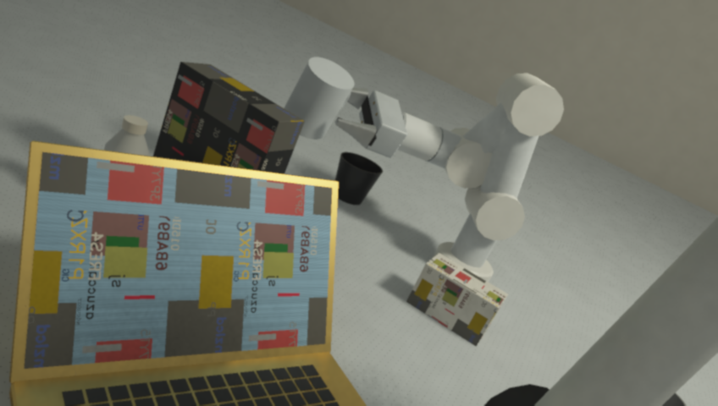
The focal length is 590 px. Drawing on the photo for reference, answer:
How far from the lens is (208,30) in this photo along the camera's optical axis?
2126 mm

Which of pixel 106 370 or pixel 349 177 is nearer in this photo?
pixel 106 370

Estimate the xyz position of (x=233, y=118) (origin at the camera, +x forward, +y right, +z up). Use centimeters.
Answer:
(77.9, -16.5, 11.0)

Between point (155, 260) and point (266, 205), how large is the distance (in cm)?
13.6

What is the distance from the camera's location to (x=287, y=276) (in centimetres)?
67.8

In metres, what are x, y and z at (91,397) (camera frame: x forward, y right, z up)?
(0.519, -0.234, -0.170)

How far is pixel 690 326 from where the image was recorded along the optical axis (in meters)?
0.47

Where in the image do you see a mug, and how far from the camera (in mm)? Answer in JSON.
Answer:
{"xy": [319, 96], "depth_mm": 899}

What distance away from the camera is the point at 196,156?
821 mm

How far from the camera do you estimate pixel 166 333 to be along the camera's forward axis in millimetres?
587

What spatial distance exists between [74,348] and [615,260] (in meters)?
1.40

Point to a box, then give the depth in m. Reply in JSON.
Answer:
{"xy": [456, 298], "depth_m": 0.885}

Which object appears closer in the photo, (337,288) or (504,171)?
(337,288)

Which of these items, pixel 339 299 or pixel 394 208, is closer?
pixel 339 299

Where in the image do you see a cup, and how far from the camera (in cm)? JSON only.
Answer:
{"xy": [356, 178], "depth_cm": 115.7}

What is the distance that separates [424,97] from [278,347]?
7.041 feet

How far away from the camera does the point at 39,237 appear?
0.52 metres

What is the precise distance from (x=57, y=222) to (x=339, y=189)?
0.69 m

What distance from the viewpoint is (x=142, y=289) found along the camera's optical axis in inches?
22.59

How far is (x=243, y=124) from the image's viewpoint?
772 mm
